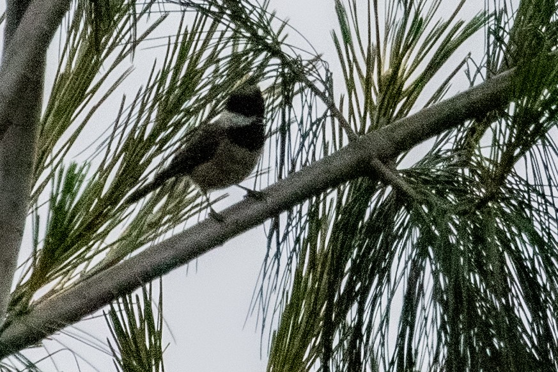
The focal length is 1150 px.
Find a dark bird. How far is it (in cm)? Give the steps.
Location: (219, 147)
Opposite edges: (127, 204), (264, 108)
Span in the image = √((264 - 127)² + (204 - 108)²) = 167 px
Real span ≈ 11.3 cm
Distance from the camera = focal length × real span / span in the image = 1150 × 11.3 / 167 = 77.8 cm
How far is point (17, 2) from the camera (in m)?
0.609
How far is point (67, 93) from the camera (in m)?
0.636
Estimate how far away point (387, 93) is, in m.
0.628
